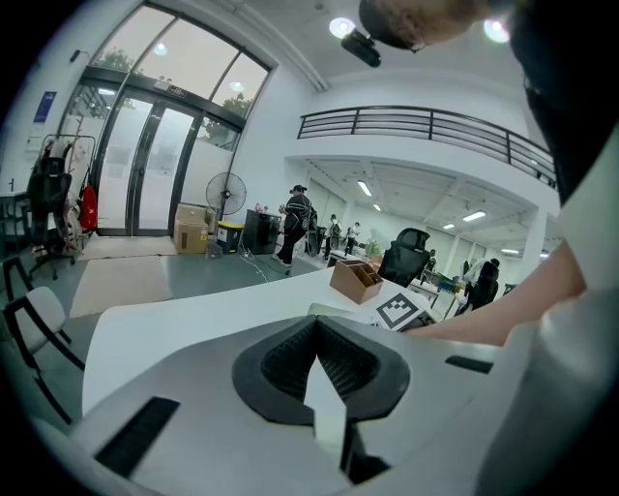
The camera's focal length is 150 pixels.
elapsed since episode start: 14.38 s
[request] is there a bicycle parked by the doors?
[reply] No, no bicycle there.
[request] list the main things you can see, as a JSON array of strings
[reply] ["white table", "brown open box", "black and white square marker", "black office chair", "fan", "glass double doors", "clothes rack", "balcony railing", "people"]
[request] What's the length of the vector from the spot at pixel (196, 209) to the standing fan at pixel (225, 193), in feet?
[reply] 2.0
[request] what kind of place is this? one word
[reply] Office
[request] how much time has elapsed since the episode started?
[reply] 14.38 s have elapsed since the episode started.
